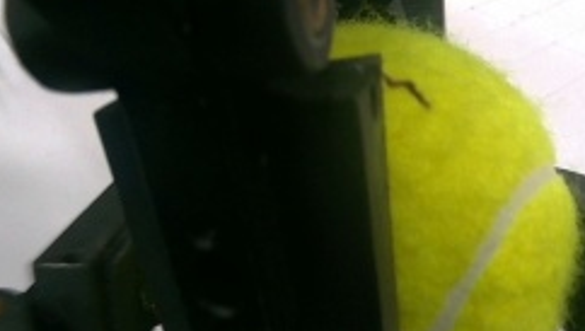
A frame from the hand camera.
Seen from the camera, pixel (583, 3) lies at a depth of 34.3 cm.
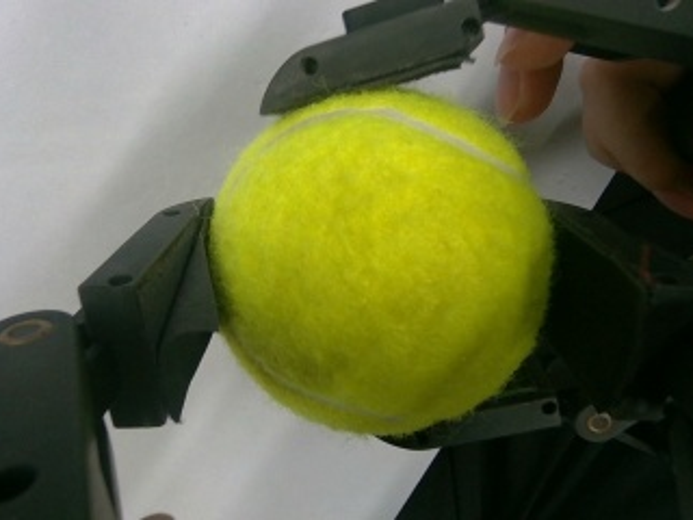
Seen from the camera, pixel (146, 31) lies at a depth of 14.9 cm.
